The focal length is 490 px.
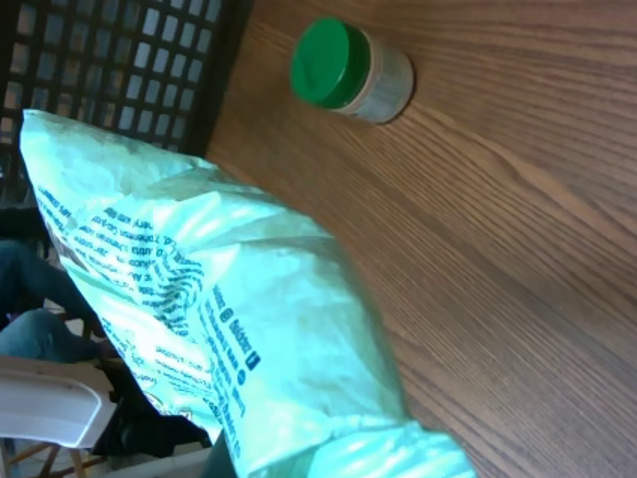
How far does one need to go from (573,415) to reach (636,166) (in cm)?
16.1

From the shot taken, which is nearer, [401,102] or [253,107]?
[401,102]

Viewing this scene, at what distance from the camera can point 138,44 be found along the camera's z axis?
0.52m

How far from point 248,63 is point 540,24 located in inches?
14.05

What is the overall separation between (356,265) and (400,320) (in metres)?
0.07

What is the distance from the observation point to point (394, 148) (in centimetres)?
42.6

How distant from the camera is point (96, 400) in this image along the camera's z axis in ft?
1.41

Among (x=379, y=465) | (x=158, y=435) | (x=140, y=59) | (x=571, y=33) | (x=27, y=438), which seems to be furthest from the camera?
(x=140, y=59)

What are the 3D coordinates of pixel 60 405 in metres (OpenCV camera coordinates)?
(-0.218, 0.140, 0.408)

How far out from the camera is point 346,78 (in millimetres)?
360

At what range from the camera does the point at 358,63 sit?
1.183ft

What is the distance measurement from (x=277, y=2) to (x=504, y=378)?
46.6 centimetres

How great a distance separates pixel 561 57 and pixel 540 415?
241 millimetres

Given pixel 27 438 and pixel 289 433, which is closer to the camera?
pixel 289 433

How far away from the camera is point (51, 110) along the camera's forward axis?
0.50 m

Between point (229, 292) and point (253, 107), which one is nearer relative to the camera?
point (229, 292)

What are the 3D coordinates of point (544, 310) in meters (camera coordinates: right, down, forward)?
(0.152, 0.048, 0.327)

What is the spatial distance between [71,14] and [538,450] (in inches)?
21.38

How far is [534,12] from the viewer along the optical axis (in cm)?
34.3

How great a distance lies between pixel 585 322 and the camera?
0.31m

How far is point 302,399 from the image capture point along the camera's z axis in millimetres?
67

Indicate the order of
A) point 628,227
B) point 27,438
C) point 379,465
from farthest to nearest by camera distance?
1. point 27,438
2. point 628,227
3. point 379,465

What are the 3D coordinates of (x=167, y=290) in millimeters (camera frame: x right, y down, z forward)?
(-28, 9, 89)
